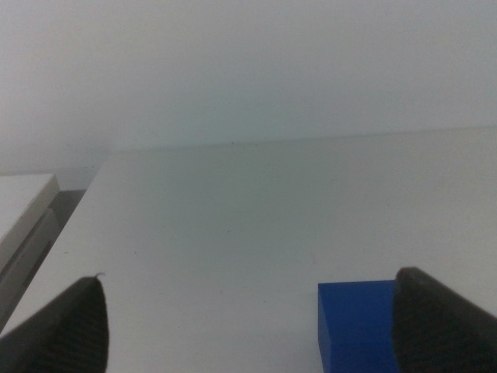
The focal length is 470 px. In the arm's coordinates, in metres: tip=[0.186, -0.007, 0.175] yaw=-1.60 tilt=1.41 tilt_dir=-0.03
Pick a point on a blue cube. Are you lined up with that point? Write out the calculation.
Blue cube: pixel (357, 323)
Spot straight below the gripper: below the picture
Error right in the picture ≈ 0.063 m
Error up in the picture ≈ 0.109 m
Picture right, in the arm's axes = (cos(yaw), sin(yaw)) = (cos(-1.60), sin(-1.60)) = (-0.029, -1.000)
Picture up, in the arm's axes = (-sin(yaw), cos(yaw)) = (1.000, -0.029)
Move = error right × picture right + error up × picture up = 0.063 × (-0.029, -1.000) + 0.109 × (1.000, -0.029) = (0.107, -0.066) m
Target = tip + move = (0.186, -0.007) + (0.107, -0.066) = (0.293, -0.073) m
Length of the move = √(0.107² + (-0.066)²) = 0.126 m
Lined up (within 0.02 m)? 0.126 ≥ 0.02, so no
